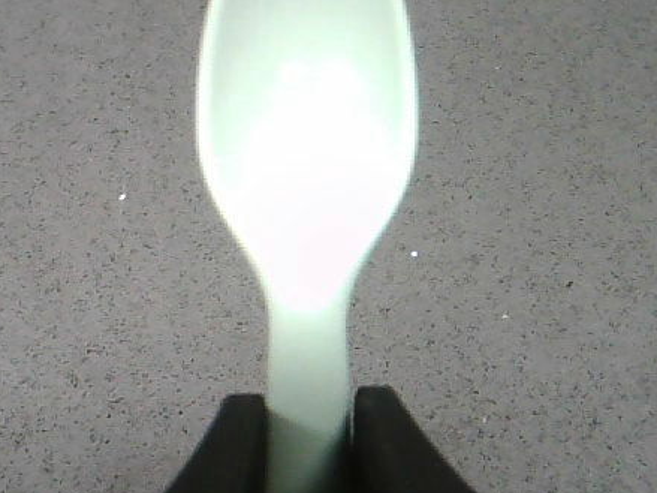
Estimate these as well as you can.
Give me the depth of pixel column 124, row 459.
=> 0.412 metres
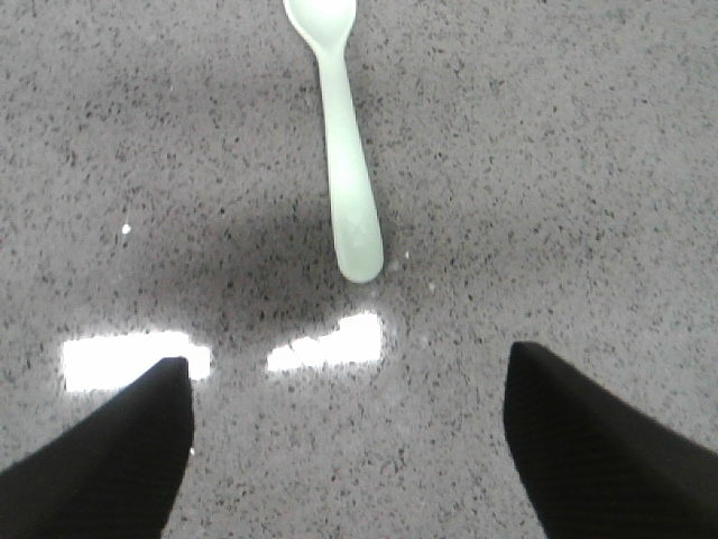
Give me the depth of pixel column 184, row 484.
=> 0.243 metres
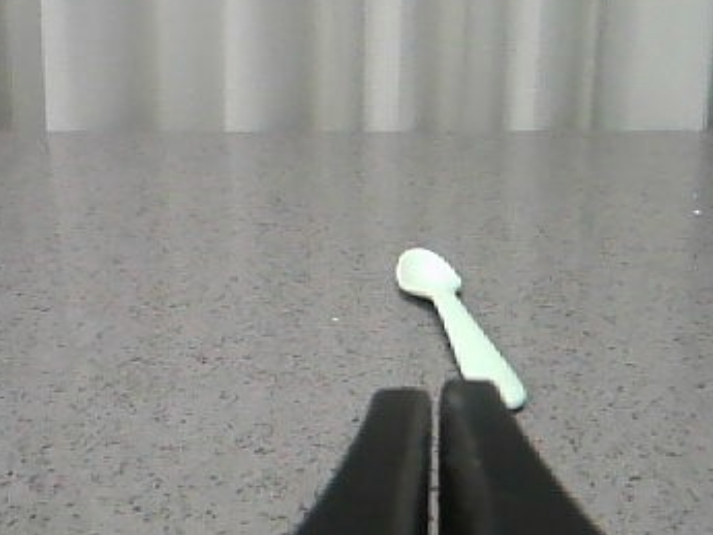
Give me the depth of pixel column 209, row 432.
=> 0.394 metres
